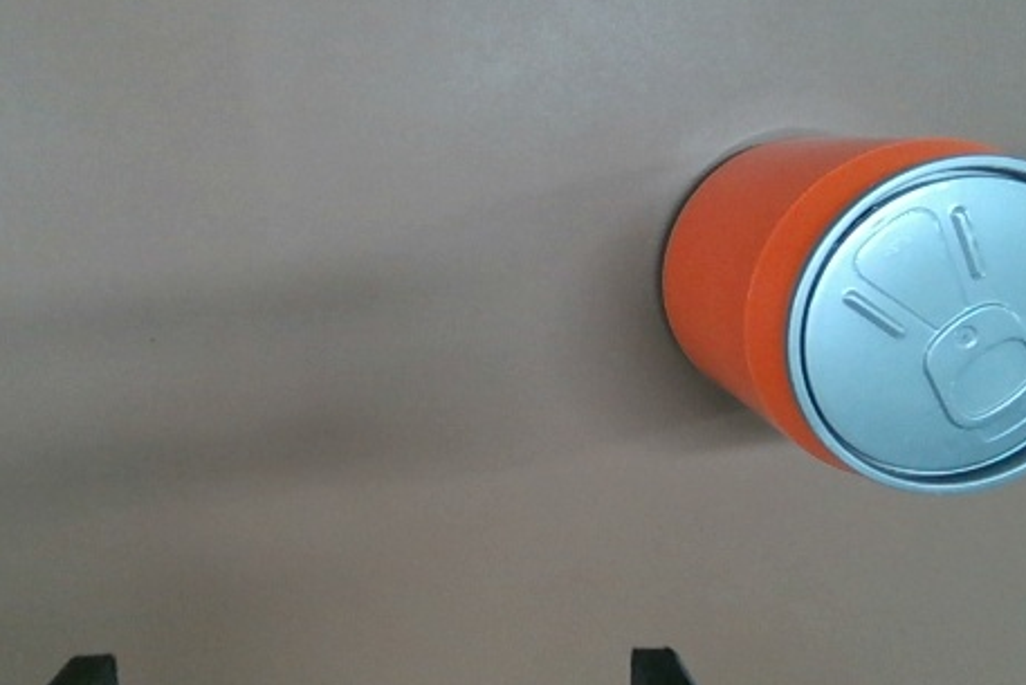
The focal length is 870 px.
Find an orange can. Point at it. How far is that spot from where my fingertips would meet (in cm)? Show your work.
Where the fingertips would meet: pixel (377, 663), depth ≈ 16.4 cm
Orange can: pixel (914, 304), depth ≈ 40.1 cm
Ahead = object depth - fingertip depth = 40.1 - 16.4 = 23.7 cm
Right of the fingertips ≈ 23.4 cm
Down from the fingertips ≈ -8.0 cm
Distance = √(ahead² + right² + down²) = √(23.7² + 23.4² + (-8.0)²) = 34.3 cm
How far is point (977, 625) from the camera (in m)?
0.67
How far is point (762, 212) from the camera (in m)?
0.46
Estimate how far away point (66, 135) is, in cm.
58.4
